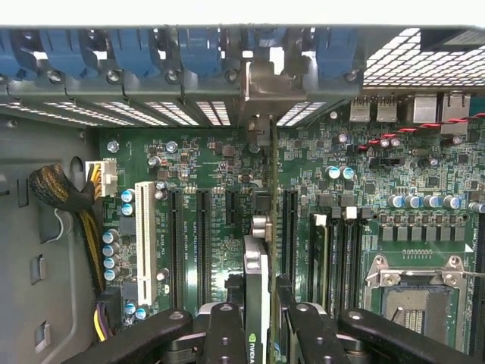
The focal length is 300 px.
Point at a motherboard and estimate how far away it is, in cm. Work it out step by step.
Pixel: (376, 204)
Endpoints: (104, 206), (477, 234)
Size in the image = √((477 − 104)² + (234 − 206)²) = 374 px
Physical size ≈ 27.5 cm
Distance = focal length × physical size / size in the image = 300 × 27.5 / 374 = 22.1 cm
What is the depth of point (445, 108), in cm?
18.2
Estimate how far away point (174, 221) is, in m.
0.22
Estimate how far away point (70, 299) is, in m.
0.19
